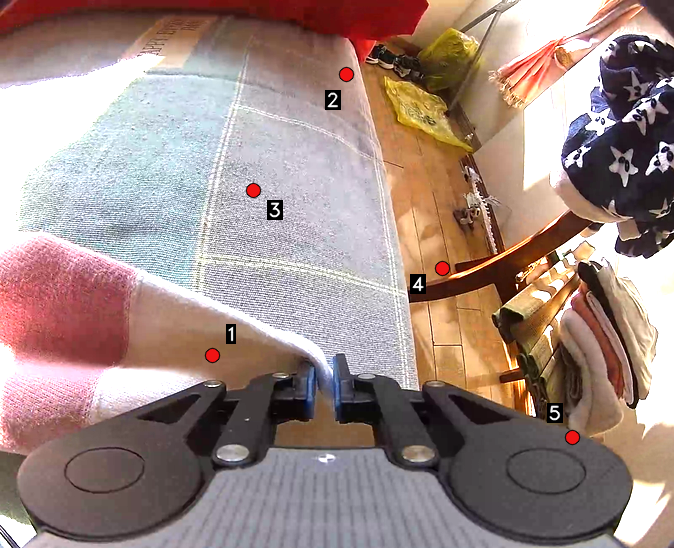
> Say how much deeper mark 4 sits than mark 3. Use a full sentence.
Relative to mark 3, mark 4 is further back by 32.3 inches.
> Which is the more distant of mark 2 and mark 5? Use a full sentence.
Of mark 2 and mark 5, the one farther from the camera is mark 2.
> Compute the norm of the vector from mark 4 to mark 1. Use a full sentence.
Going straight from mark 4 to mark 1 covers 39.7 inches.
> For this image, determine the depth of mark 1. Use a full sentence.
In camera coordinates, mark 1 has a depth of 5.0 inches.
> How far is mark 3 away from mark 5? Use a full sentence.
A straight line from mark 3 to mark 5 would be 8.6 inches long.
